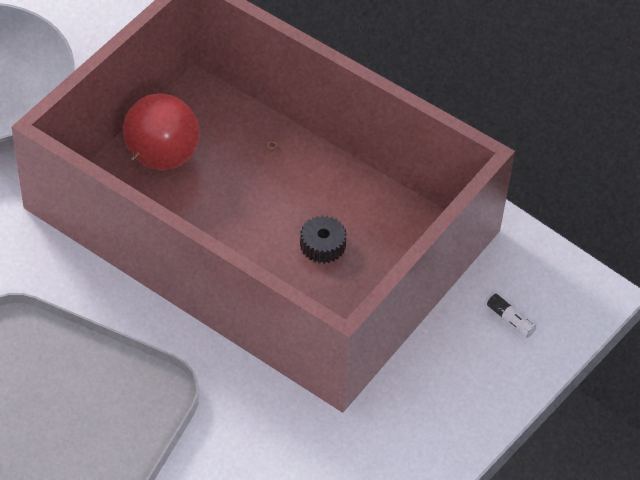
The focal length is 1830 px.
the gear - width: 0.04 metres
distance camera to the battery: 1.69 metres
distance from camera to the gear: 1.73 metres
